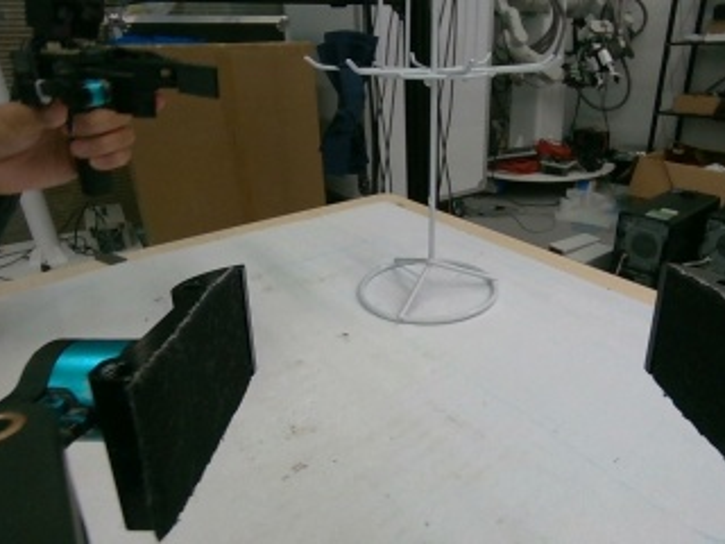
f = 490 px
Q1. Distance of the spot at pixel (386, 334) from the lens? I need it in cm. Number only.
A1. 42.3

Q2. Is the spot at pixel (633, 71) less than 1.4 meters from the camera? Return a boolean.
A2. False

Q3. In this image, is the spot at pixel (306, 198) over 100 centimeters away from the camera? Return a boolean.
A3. True

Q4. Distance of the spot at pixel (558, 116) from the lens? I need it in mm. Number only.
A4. 3068

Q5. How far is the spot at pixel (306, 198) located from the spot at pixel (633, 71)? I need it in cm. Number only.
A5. 234.2

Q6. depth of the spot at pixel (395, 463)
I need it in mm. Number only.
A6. 292

